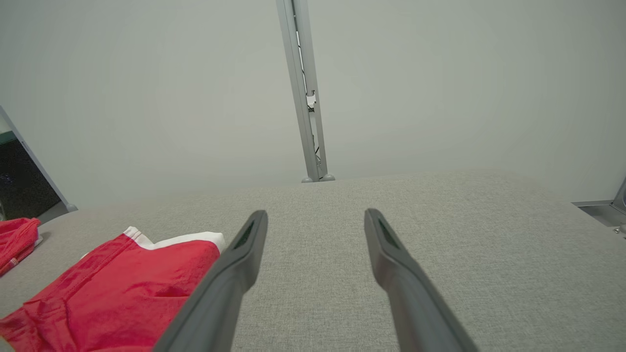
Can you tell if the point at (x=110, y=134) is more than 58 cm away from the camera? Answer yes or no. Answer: yes
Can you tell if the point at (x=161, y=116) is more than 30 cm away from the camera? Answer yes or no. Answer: yes
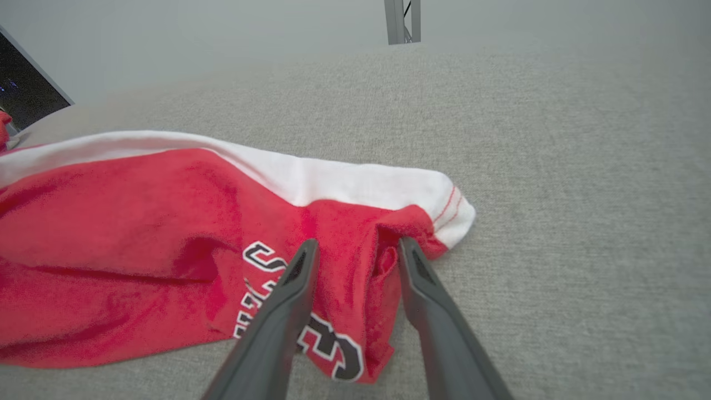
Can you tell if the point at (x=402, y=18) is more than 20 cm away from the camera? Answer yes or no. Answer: yes
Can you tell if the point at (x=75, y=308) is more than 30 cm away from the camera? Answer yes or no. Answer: no
